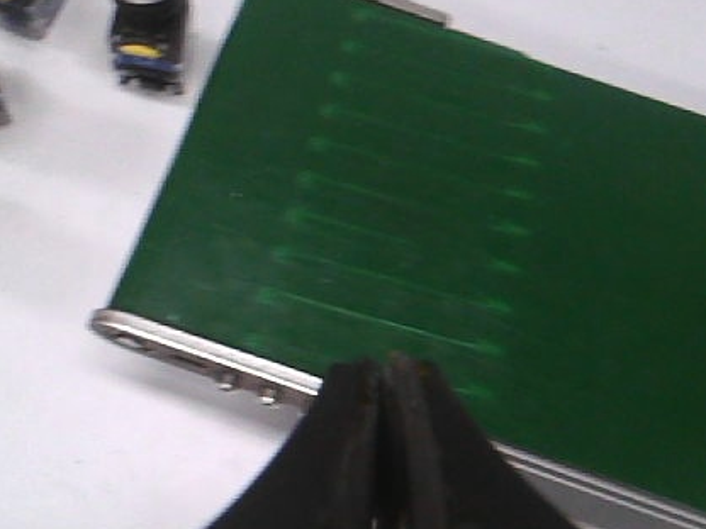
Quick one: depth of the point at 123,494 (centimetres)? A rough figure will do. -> 31 cm
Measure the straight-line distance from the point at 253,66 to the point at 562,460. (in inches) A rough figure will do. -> 7 in
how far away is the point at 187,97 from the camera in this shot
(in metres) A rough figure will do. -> 0.37 m
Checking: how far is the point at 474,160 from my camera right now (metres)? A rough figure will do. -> 0.30 m
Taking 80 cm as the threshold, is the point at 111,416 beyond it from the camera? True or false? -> false
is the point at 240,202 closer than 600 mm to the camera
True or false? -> true
